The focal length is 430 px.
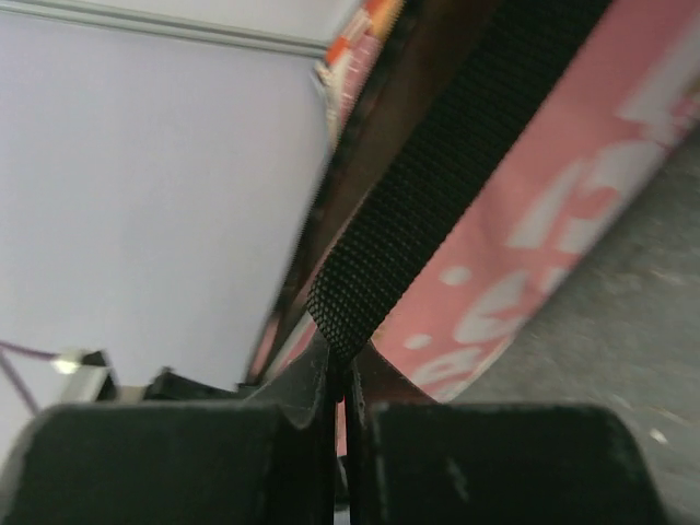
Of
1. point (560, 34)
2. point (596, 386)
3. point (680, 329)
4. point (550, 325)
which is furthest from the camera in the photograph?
point (550, 325)

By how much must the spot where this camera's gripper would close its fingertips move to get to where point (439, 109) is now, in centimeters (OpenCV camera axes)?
(2.0, -5.1, -6.4)

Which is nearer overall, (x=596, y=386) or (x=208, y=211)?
(x=596, y=386)

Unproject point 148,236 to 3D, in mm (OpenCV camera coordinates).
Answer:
(-385, -52, 820)

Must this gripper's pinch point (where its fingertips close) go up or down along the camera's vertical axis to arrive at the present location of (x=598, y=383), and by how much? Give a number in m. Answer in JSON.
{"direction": "down", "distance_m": 0.066}

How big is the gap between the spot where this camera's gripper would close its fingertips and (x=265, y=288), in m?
0.769

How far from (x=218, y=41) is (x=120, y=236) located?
43.3 centimetres

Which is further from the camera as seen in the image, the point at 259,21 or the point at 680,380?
the point at 259,21

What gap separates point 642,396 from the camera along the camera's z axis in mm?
278

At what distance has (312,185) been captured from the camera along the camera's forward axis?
3.052 feet

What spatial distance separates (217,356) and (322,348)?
32.23 inches

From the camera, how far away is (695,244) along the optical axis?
24.7 centimetres

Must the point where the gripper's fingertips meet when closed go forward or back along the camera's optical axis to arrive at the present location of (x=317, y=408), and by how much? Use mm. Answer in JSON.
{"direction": "back", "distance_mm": 76}

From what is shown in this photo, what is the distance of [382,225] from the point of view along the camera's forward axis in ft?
0.289

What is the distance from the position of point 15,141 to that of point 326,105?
0.570 meters

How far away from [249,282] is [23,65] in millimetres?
555

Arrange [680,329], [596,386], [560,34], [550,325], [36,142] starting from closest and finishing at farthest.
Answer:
[560,34]
[680,329]
[596,386]
[550,325]
[36,142]

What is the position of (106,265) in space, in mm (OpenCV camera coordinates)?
(-453, 3, 796)

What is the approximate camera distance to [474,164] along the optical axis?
8.5cm

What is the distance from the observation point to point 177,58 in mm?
836

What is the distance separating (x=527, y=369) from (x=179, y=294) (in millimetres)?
678

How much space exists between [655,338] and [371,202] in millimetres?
270

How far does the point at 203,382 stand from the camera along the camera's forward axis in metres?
0.858

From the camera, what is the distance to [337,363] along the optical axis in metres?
0.099

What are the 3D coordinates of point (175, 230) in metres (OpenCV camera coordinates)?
(-0.339, -0.065, 0.837)

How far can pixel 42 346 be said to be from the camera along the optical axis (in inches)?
30.00

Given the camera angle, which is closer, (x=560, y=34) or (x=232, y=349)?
(x=560, y=34)
